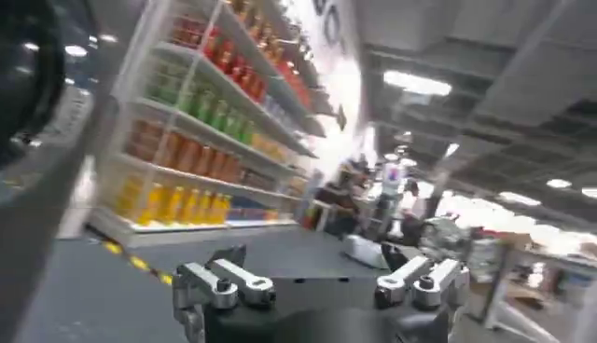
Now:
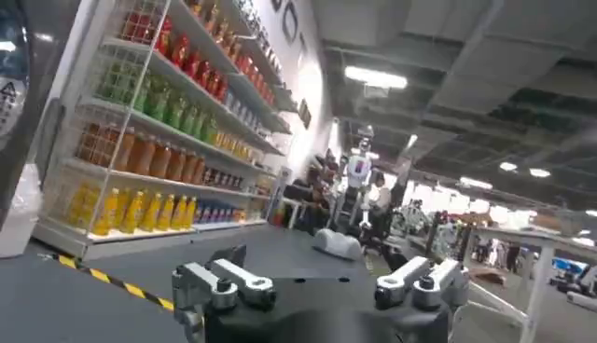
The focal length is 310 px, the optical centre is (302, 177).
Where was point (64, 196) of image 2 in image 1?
[113, 187]
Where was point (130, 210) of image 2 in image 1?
[169, 203]
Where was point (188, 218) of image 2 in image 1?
[222, 215]
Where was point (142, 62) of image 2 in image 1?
[188, 66]
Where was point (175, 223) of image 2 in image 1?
[210, 218]
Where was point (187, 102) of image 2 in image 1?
[228, 103]
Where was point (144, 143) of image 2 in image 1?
[186, 141]
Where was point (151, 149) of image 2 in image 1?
[192, 147]
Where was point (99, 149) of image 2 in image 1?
[145, 145]
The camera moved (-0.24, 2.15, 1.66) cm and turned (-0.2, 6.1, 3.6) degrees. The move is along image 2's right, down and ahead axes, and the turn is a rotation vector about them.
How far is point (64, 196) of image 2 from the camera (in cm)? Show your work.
In image 1: (113, 187)
Lens distortion: small
Corrected for the turn = (113, 187) rotated by (0.2, -6.1, -3.6) degrees = (66, 200)
Shift in y = 200 - 196 = 4 px, too small to triangulate
Depth ≈ 152.0 cm
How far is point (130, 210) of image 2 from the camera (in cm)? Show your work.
In image 1: (169, 203)
Lens distortion: small
Corrected for the turn = (169, 203) rotated by (0.2, -6.1, -3.6) degrees = (130, 213)
Shift in y = 213 - 210 = 3 px, too small to triangulate
Depth ≈ 174.3 cm
